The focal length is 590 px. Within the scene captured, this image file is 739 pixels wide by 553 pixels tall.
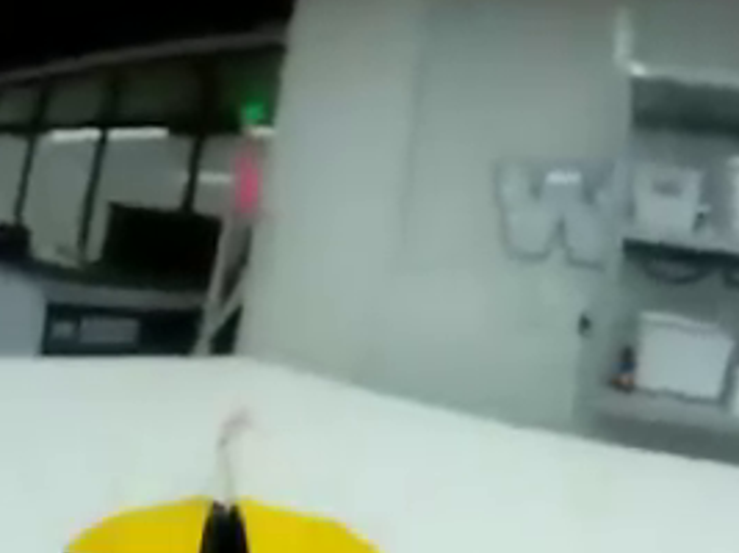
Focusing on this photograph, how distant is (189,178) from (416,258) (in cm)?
181.2

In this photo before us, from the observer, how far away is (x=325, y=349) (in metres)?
2.65

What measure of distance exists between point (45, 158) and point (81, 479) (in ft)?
14.94

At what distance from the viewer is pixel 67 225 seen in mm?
3992

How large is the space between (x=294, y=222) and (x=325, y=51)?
879mm

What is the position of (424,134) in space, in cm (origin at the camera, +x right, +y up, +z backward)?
(28.2, 66.9, -276.7)

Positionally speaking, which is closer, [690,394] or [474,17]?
[690,394]

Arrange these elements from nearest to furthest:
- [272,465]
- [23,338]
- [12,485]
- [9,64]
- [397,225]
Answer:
[12,485] < [272,465] < [23,338] < [397,225] < [9,64]

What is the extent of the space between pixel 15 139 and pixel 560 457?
495.2cm

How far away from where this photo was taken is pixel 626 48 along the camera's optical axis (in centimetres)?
186.6

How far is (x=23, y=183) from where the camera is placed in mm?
4168

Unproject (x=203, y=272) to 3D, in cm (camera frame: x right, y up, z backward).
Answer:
(-83.4, 1.8, -288.9)

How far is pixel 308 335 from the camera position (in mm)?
2664

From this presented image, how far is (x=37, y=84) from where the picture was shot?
14.101ft

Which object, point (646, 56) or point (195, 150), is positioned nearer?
point (646, 56)

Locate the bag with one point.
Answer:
(233,438)

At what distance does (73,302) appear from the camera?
2002mm

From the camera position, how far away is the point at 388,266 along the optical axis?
8.600 ft
